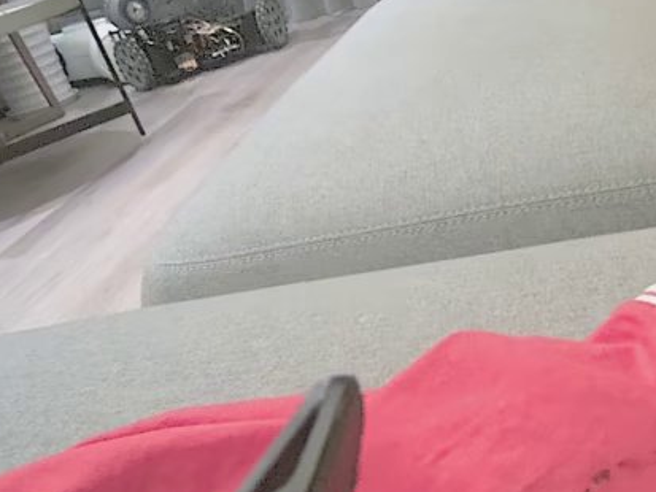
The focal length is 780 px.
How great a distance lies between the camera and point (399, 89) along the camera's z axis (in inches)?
31.90

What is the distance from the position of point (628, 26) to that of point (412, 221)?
0.407 meters

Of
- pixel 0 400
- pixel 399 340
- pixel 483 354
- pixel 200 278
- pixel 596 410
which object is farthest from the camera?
pixel 200 278

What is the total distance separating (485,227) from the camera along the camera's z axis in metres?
0.589

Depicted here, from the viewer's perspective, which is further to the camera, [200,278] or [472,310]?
[200,278]

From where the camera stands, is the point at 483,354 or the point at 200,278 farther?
the point at 200,278

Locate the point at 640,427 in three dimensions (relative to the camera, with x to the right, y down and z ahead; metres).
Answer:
(0.080, 0.047, 0.190)

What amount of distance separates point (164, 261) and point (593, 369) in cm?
53.7

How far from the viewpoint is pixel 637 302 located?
25.8 cm

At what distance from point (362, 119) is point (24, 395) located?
0.414m

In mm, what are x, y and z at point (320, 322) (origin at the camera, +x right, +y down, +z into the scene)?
(-4, 40, 416)

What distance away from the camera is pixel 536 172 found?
0.591 meters

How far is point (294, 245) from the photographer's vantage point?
0.650 metres

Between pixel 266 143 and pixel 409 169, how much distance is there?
0.206 m

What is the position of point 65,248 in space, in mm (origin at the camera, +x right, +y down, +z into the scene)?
(-575, 14, 1945)

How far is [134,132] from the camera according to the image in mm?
2846

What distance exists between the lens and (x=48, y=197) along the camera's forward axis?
2.389 meters

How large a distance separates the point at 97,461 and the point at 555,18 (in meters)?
0.804

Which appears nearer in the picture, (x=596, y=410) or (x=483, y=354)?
(x=596, y=410)

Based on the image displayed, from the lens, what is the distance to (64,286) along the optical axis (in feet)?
5.641

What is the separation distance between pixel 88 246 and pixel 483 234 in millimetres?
1453

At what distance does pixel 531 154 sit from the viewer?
0.610 m

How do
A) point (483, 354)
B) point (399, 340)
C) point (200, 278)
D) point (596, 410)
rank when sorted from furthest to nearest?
point (200, 278), point (399, 340), point (483, 354), point (596, 410)
